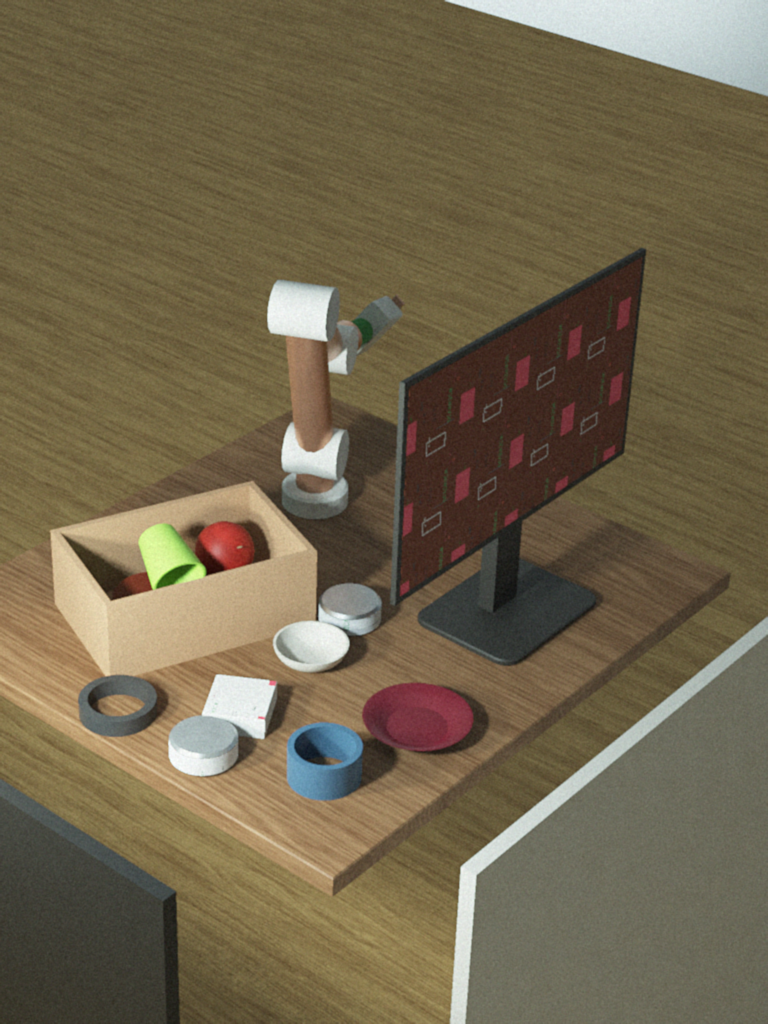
Query: For this image, is the surface at (x=436, y=549) less than 5 m away from the camera?
A: No
B: Yes
Result: B: Yes
Query: Q: distance between the bowl at pixel (x=311, y=646) and the cup at pixel (x=168, y=557)?
A: 0.23 m
B: 0.41 m
Result: A: 0.23 m
Query: How far from the camera would you say the cup at pixel (x=168, y=557) is?
A: 5.42 m
B: 1.39 m
C: 2.75 m
Result: C: 2.75 m
Query: Distance between the surface at (x=436, y=549) and the surface at (x=670, y=447) please
A: 1.25 m
B: 2.52 m
Result: B: 2.52 m
Query: What's the z-distance of the surface at (x=131, y=540) from the camera?
A: 2.87 m
B: 1.72 m
C: 4.78 m
Result: A: 2.87 m
Query: How far does the bowl at pixel (x=311, y=646) lie from the point of view of this shot?
A: 1.62 m
B: 2.80 m
Result: B: 2.80 m
Query: whats closer to the camera the surface at (x=184, y=590) or the surface at (x=670, y=447)
A: the surface at (x=184, y=590)
B: the surface at (x=670, y=447)
Result: A: the surface at (x=184, y=590)
Query: Compute the depth of the surface at (x=581, y=590) in camera coordinates.
A: 1.81 m
B: 2.92 m
Result: B: 2.92 m
